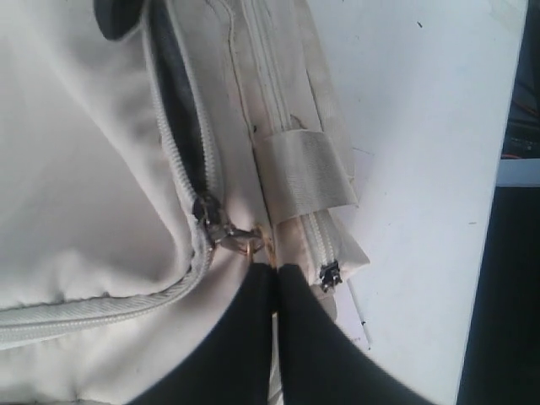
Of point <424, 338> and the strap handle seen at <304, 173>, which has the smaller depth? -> the strap handle seen at <304, 173>
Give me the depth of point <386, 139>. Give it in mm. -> ~349 millimetres
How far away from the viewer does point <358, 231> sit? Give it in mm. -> ~336 millimetres
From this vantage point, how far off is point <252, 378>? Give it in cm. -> ~6.6 centimetres
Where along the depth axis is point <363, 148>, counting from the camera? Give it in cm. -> ~35.0 centimetres
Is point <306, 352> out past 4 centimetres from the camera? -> yes
